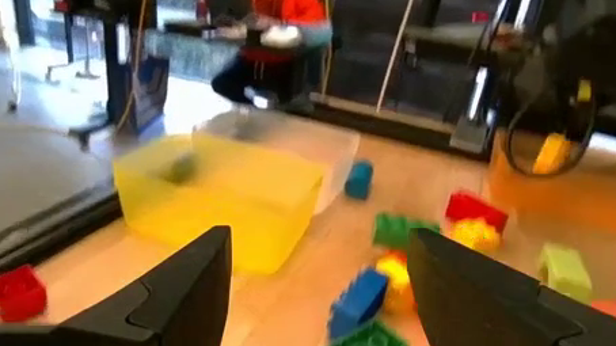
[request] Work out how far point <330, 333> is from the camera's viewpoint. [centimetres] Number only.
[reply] 33.0
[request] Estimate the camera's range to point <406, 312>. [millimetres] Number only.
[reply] 370
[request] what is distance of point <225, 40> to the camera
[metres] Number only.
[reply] 2.174
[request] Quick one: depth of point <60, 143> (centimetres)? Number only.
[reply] 263.9
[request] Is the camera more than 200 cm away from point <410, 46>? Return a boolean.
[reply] false
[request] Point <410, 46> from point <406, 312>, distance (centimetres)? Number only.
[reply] 92.4
